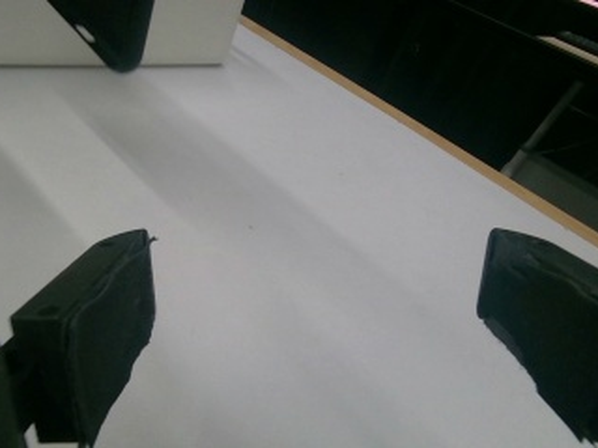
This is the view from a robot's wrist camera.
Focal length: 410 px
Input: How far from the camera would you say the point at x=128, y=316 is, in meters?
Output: Looks like 0.079 m.
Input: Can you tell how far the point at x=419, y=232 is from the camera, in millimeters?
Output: Roughly 304 mm from the viewpoint.
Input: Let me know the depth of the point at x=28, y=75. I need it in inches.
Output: Estimated at 11.3 in.
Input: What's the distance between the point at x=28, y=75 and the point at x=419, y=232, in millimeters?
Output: Best guess: 310 mm.
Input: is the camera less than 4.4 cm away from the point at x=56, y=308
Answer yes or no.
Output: No
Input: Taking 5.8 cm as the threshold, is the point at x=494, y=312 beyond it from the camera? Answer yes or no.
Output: Yes
